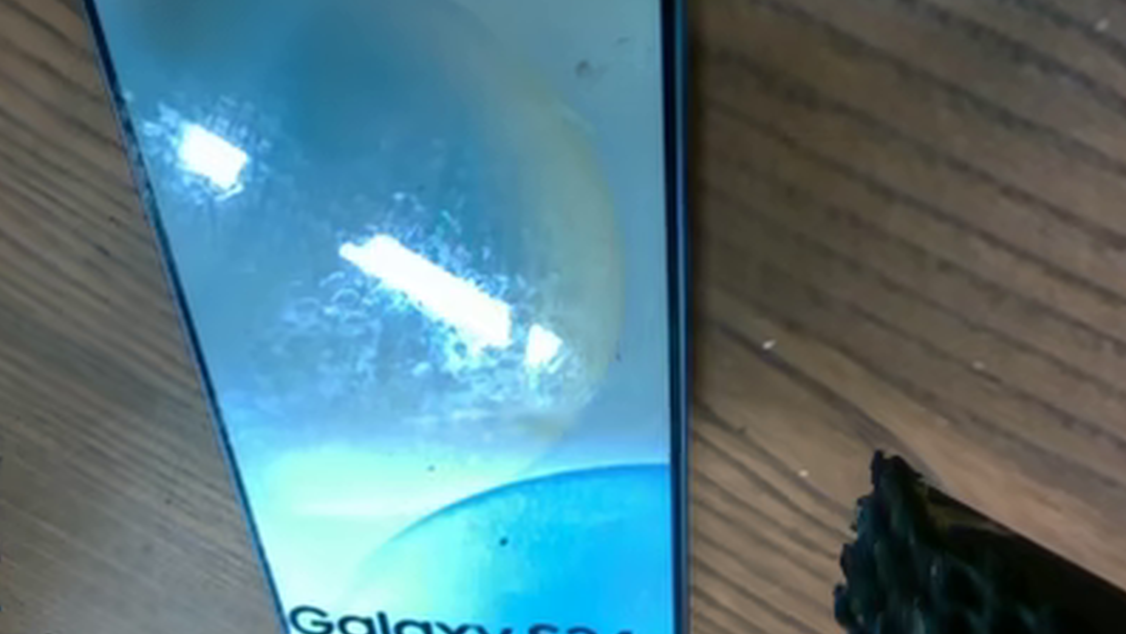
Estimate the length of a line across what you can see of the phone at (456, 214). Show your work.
True size ~ 7.4 cm
Edge pixels: (154, 222), (680, 209)
Size in pixels = sqrt((680 - 154)**2 + (222 - 209)**2) = 526 px
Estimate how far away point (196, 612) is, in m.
0.191
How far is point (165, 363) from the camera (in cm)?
15.9
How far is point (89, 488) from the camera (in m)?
0.178
